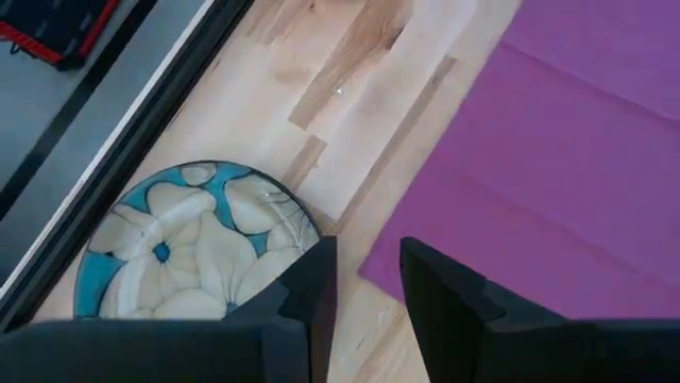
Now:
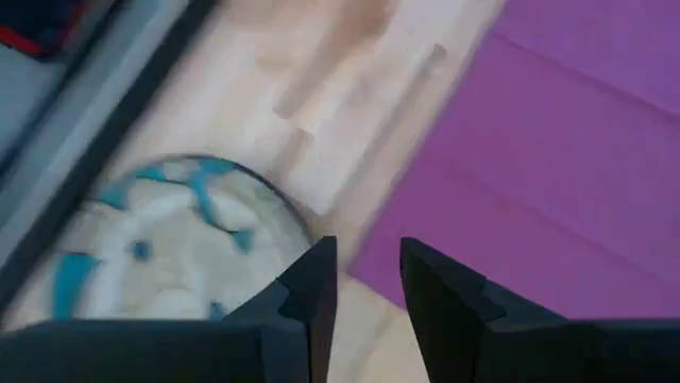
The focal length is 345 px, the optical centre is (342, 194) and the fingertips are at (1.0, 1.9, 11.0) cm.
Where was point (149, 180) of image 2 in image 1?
[170, 184]
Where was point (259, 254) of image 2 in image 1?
[275, 257]
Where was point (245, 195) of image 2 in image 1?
[262, 199]
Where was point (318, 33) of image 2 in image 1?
[331, 45]
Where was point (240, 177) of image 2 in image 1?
[257, 181]
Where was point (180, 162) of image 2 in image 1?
[198, 166]
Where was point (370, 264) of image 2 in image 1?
[380, 265]
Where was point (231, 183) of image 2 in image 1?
[247, 187]
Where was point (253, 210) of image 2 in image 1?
[269, 213]
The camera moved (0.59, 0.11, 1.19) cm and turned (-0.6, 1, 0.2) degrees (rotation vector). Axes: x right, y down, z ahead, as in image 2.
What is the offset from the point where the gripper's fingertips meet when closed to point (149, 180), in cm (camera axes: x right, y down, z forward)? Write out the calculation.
Same point in image 1: (170, 184)
Lens distortion: small, but the shift is too small to rely on once the turn is undone
Estimated depth ≈ 29.4 cm
Right of the camera ≈ -16.6 cm
Down from the camera ≈ -1.2 cm
Offset = (right, down, depth) − fingertips = (-16.6, -1.2, 29.4) − (1.0, 1.9, 11.0) = (-17.6, -3.1, 18.4) cm
If I closed now, would that point be between the fingertips? no
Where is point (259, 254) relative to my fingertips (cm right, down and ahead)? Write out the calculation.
Same point in image 1: (275, 257)
Lens distortion: small
Corrected for the turn = (275, 257) rotated by (0.6, -1, -0.2) degrees = (269, 254)
Disparity in x = 269 − 259 = 10 px
Pixels from centre = 269 − 342 = -73 px
Depth = (focal length × move right − pixels from centre × move ahead) ÷ disparity = (345 × 0.59 − (-73) × 1.19) ÷ 10 = (203.55 − (-86.87)) ÷ 10 = 290.42 ÷ 10 = 29.0 cm
Right of the camera = (x − centre x) × depth ÷ focal length = (259 − 342) × 29.0 ÷ 345 = -7.0 cm
Down from the camera = (y − centre y) × depth ÷ focal length = (254 − 194) × 29.0 ÷ 345 = 5.0 cm
Offset = (right, down, depth) − fingertips = (-7.0, 5.0, 29.0) − (1.0, 1.9, 11.0) = (-8.0, 3.1, 18.0) cm
If I closed now, would that point be between the fingertips? no
